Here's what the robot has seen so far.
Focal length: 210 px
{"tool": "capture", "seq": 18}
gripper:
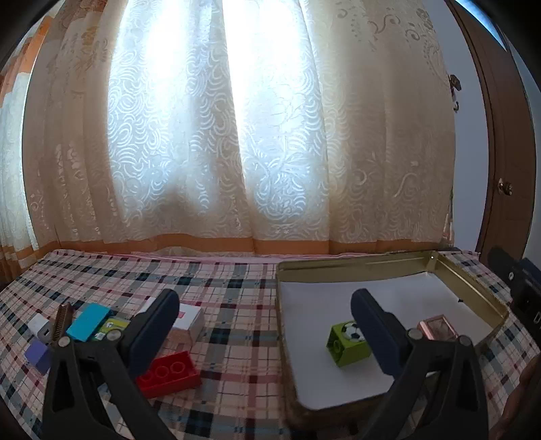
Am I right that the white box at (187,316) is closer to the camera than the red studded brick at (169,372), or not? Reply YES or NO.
NO

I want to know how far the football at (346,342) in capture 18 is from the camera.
15.2 centimeters

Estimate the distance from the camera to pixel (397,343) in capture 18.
5.7 centimeters

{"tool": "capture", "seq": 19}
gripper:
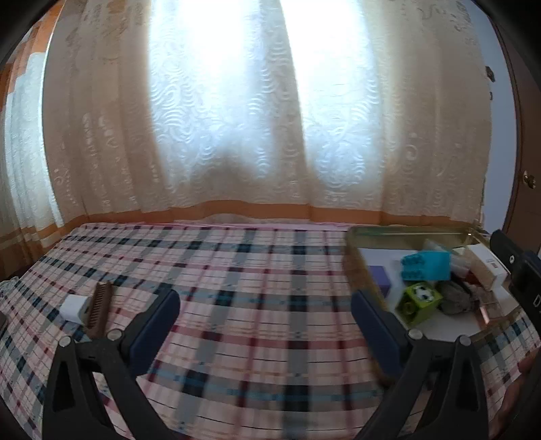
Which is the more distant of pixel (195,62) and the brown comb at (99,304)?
Pixel (195,62)

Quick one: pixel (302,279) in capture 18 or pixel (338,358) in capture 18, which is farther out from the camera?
Pixel (302,279) in capture 18

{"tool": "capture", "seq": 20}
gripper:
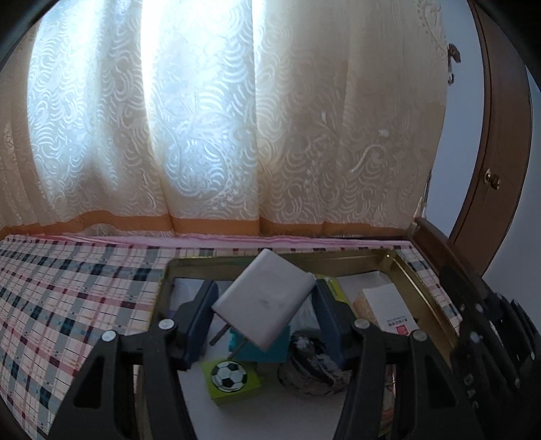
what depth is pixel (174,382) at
4.8 centimeters

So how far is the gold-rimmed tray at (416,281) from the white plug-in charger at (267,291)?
21.4 centimeters

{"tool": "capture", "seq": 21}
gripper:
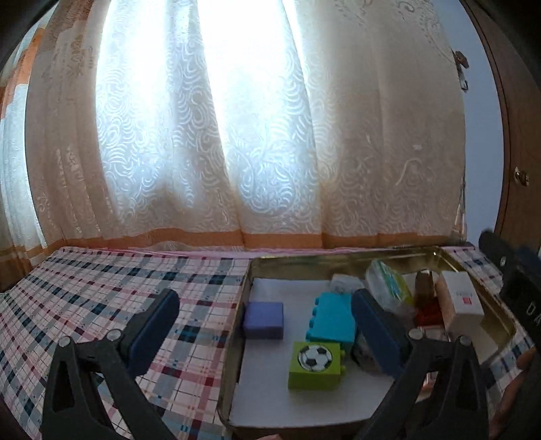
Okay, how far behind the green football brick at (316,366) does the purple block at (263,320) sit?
6.4 centimeters

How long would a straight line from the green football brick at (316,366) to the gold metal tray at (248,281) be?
12.7 centimeters

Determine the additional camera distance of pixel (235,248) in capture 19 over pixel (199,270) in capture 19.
4.7 centimeters

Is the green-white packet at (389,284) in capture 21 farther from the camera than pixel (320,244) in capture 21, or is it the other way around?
Pixel (320,244) in capture 21

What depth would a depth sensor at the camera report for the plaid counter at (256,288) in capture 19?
24.1 centimeters

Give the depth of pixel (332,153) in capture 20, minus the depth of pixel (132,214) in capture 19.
-15.5 centimeters

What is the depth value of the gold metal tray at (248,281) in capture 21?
23.2 centimeters

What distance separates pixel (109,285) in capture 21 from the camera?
27.9 centimeters

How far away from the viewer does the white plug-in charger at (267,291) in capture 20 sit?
10.4 centimeters

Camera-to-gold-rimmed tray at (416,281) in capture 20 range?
20.2 centimeters

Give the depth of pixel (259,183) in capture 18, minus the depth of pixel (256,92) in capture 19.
6.8 centimeters

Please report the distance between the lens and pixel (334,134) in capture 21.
28.7 centimeters

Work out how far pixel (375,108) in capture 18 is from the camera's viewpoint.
27.5 centimeters

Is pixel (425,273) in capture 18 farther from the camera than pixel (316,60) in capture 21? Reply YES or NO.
YES

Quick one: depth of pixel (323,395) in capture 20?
12.5 centimeters

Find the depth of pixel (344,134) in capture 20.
24.3 centimeters

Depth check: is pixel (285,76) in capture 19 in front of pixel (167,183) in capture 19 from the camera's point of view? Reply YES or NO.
YES

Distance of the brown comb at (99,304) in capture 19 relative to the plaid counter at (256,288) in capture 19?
20.3 centimeters

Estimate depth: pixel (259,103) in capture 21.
26.0 centimeters

